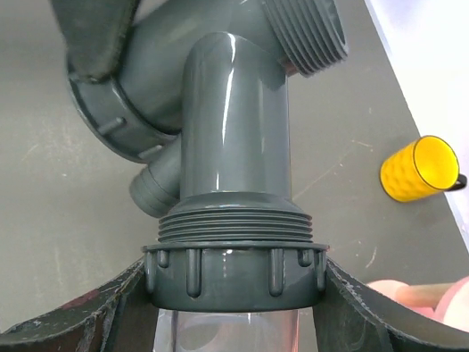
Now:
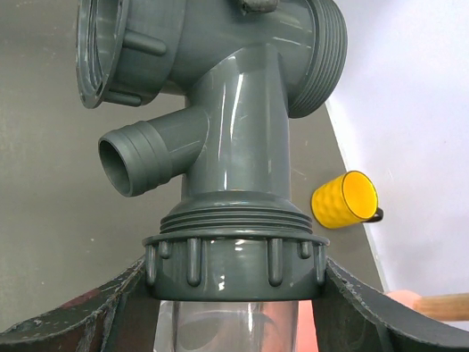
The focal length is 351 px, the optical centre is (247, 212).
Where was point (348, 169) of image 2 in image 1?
[421, 134]
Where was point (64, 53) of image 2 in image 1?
hidden
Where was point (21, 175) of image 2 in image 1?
[89, 185]
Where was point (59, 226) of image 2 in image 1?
[126, 229]
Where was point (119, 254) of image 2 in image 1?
hidden
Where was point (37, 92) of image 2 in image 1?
hidden
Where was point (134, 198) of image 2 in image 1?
hidden
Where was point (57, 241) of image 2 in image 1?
[126, 244]
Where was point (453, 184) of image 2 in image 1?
out of view
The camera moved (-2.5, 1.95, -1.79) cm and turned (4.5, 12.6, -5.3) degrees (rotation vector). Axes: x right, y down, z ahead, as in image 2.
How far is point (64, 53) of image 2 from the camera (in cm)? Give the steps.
Same point in image 1: hidden, so can't triangulate
Depth ≈ 48.5 cm
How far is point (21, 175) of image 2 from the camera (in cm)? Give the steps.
Same point in image 1: (89, 185)
Lens distortion: small
With the camera's turn undone = (89, 185) rotated by (-4.5, -12.6, 5.3) degrees = (-12, 191)
Disparity in x = -12 - 21 = -33 px
Pixels from centre = -12 - 247 = -259 px
Depth = (focal length × move right - pixels from centre × move ahead) / disparity = (351 × (-2.5) - (-259) × (-1.79)) / (-33) = (-877.5 - 463.61) / (-33) = -1341.11 / (-33) = 40.6 cm
